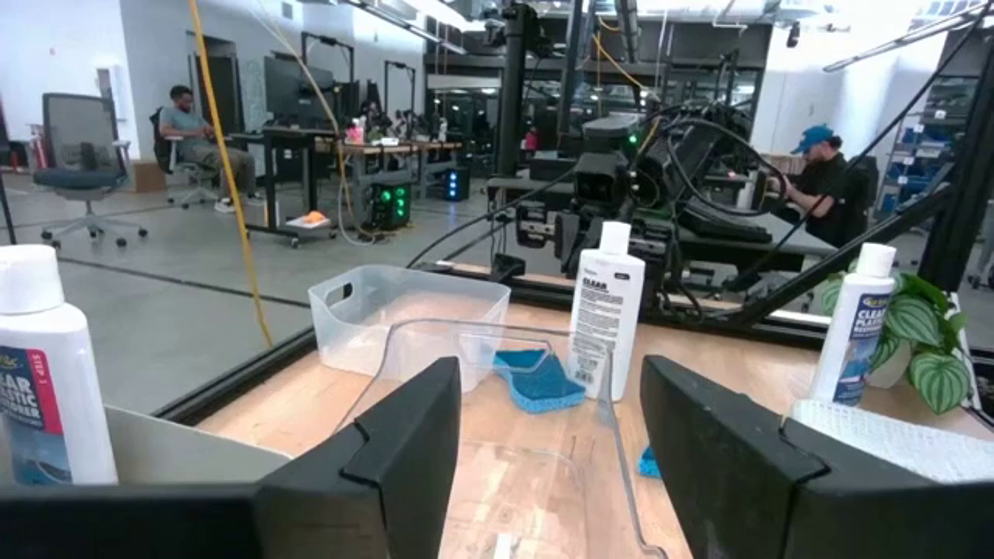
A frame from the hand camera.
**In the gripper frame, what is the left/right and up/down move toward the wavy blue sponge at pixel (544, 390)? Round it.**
3 cm right, 22 cm down.

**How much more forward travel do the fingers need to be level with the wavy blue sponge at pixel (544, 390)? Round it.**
Roughly 34 cm.

